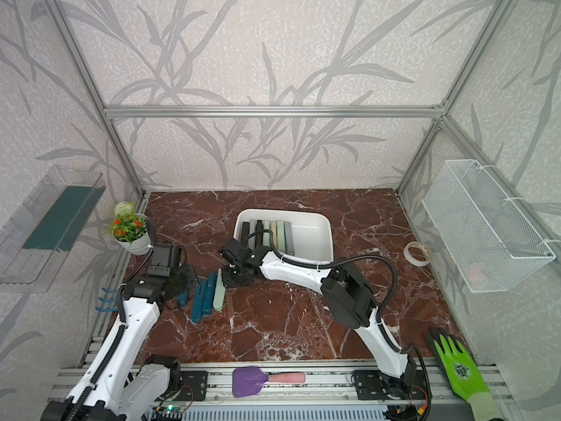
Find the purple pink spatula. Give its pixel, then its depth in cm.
(247, 381), 74.7 cm
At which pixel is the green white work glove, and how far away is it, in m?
(465, 379), 0.751 m
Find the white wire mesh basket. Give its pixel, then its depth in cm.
(502, 254), 61.8 cm
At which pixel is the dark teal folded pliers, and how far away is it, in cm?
(202, 290), 91.2 cm
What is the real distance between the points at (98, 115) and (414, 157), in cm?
121.2
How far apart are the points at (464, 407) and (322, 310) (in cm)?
41.8
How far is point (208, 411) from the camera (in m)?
0.716
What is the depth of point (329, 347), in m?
0.817
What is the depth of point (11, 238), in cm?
62.8
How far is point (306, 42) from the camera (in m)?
0.819
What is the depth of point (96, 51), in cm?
82.4
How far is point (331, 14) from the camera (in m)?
0.764
